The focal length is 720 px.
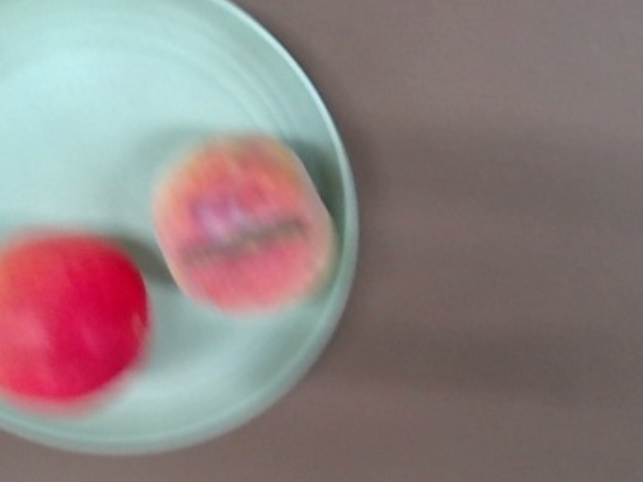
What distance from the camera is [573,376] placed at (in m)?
0.384

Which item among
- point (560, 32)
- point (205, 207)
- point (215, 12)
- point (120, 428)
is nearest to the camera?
point (205, 207)

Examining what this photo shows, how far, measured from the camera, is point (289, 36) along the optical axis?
1.083ft

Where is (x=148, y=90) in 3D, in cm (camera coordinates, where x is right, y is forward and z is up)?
(-7.8, 32.8, 6.8)

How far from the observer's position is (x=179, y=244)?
29.0 centimetres

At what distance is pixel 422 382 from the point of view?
0.380 metres

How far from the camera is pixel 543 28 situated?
337 mm

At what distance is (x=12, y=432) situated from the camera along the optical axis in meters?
0.373

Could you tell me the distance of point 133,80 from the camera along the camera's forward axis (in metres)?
0.327

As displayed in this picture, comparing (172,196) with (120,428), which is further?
(120,428)

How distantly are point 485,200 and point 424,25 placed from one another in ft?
0.286

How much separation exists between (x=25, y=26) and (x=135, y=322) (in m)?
0.138

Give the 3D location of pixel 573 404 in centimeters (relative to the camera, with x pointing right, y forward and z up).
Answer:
(13.6, 38.8, -8.9)

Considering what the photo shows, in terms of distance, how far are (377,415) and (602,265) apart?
140 mm

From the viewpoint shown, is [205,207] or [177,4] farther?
[177,4]

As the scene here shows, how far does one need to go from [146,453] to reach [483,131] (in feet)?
0.792

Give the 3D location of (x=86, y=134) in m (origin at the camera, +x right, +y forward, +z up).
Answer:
(-0.108, 0.332, 0.049)

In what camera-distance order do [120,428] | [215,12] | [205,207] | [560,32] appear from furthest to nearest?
1. [120,428]
2. [560,32]
3. [215,12]
4. [205,207]

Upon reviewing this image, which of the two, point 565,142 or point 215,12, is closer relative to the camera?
point 215,12

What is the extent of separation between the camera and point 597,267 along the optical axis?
0.368m

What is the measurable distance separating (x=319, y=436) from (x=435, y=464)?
67 mm

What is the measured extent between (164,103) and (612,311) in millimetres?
247

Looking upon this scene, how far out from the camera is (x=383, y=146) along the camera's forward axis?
1.135 ft
